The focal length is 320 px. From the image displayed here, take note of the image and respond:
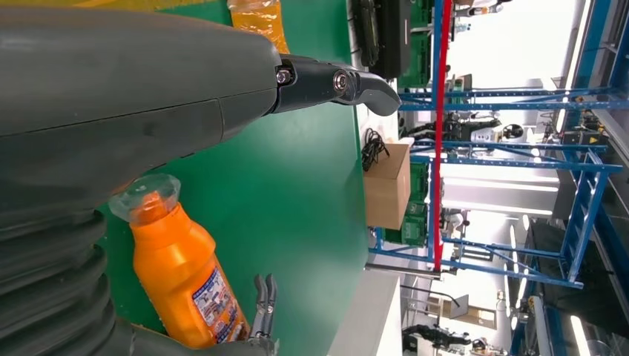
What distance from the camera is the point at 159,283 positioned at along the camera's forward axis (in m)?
0.305

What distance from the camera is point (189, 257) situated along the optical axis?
1.041ft
